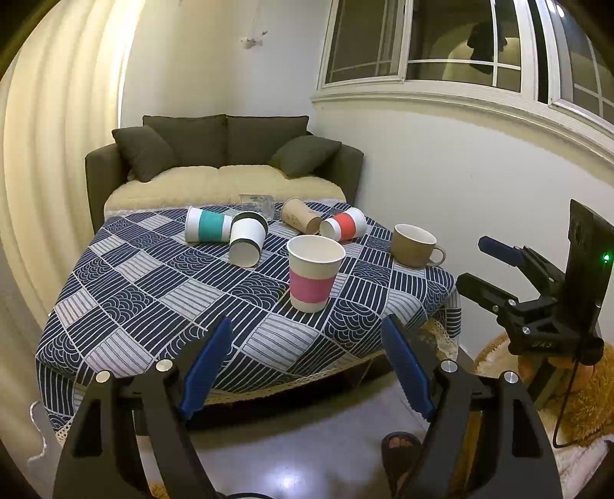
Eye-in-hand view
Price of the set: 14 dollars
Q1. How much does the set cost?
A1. 14 dollars

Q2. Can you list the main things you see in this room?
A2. cups, mug, patterned cloth, sofa, cushions, curtain, windows, grippers

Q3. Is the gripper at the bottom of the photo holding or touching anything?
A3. no, nothing

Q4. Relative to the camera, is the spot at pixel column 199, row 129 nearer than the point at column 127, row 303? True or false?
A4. False

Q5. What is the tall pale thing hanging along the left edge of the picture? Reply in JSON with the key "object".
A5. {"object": "curtain"}

